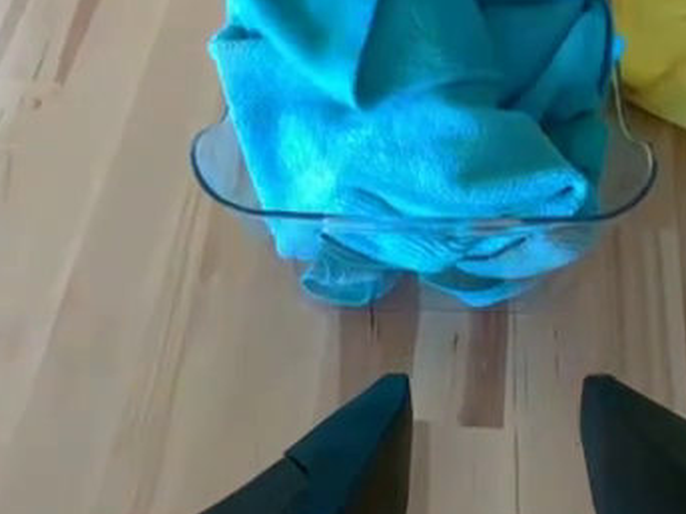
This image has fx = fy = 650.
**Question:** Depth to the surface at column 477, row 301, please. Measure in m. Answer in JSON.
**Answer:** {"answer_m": 0.308}

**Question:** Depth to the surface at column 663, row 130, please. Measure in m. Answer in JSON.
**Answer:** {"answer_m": 0.353}

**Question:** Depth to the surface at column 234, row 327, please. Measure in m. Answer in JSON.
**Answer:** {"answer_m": 0.328}

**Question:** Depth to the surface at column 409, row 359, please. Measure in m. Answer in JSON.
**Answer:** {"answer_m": 0.309}

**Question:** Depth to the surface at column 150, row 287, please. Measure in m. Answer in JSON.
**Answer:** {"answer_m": 0.344}

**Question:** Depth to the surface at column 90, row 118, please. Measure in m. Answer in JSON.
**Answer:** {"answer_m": 0.401}

